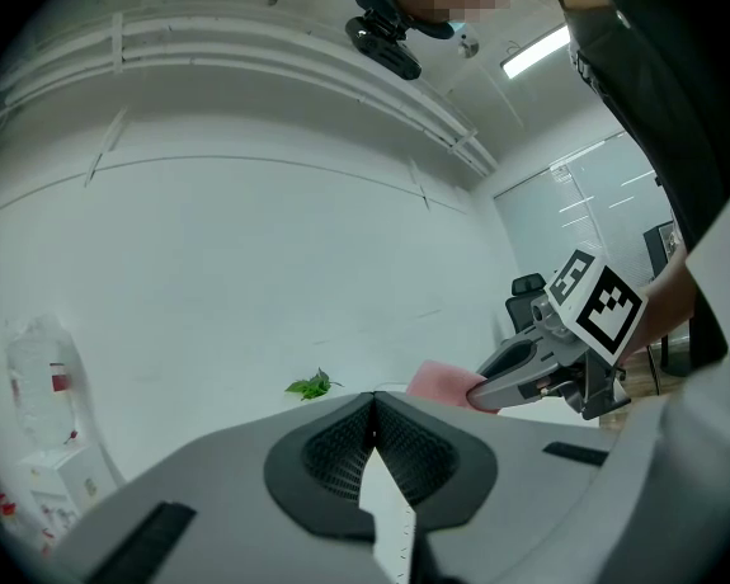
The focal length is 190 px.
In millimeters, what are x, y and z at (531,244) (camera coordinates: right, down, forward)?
(2161, -654, 1996)

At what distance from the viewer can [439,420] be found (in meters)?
0.072

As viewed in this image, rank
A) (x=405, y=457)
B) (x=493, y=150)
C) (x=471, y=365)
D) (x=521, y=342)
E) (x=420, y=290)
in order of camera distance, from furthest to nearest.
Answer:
(x=493, y=150), (x=471, y=365), (x=420, y=290), (x=521, y=342), (x=405, y=457)

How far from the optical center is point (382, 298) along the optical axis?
1.142 meters

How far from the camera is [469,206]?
7.798 feet

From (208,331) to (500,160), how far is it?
3.589 meters

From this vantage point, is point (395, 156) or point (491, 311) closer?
point (395, 156)

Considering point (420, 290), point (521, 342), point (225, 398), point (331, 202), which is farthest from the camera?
point (420, 290)

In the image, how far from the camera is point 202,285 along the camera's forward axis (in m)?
0.664

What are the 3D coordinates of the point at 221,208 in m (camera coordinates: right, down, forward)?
(-0.693, -0.410, 0.773)

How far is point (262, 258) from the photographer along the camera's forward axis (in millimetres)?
830

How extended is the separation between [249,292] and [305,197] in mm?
637

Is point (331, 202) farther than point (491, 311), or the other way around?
point (491, 311)

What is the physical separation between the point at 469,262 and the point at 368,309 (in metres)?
1.437

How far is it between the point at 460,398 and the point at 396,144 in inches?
96.08

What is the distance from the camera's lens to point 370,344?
1014mm

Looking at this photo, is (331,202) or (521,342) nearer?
(521,342)

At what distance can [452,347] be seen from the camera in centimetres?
139.9

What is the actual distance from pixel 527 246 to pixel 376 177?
2151 millimetres

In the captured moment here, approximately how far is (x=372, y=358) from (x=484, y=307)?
59.94 inches

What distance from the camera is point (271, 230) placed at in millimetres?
886

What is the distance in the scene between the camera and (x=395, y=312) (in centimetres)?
116.7

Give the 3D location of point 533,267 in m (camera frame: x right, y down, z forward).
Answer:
(2.191, -0.353, 1.998)
